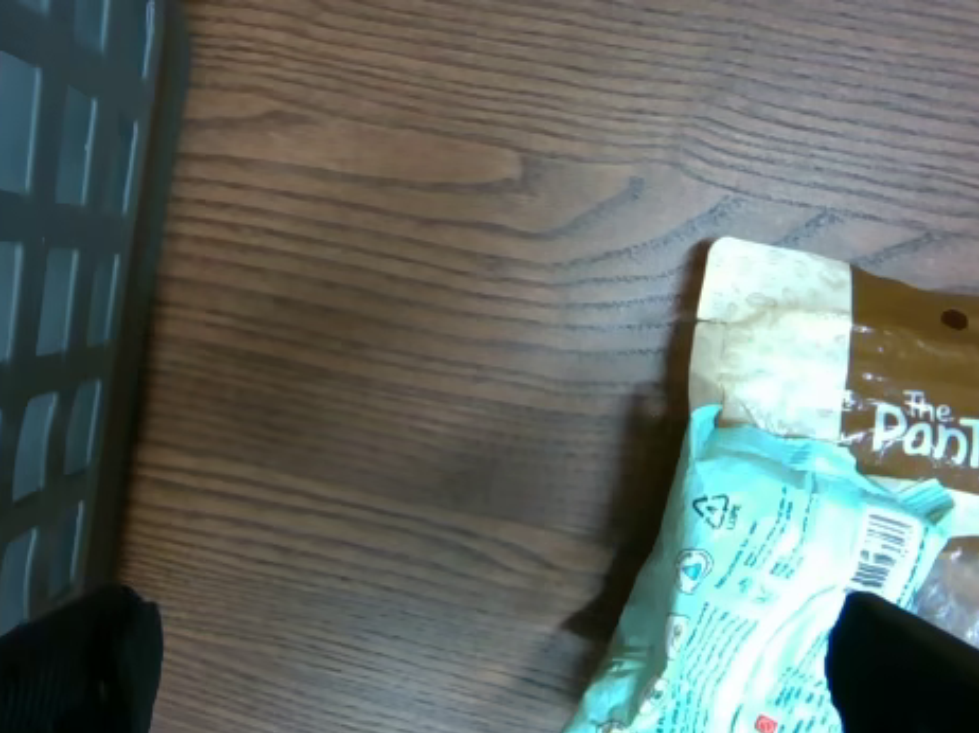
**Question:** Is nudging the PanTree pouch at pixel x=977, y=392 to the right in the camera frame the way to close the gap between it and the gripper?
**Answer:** No.

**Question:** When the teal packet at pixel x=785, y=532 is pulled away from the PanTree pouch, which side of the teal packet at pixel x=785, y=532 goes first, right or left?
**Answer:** Left.

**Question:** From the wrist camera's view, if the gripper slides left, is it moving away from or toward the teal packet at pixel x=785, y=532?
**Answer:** Away from.

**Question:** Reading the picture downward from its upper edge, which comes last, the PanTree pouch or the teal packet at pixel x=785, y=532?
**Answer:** The teal packet.

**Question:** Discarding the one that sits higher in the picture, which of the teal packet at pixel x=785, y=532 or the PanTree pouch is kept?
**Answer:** The teal packet.

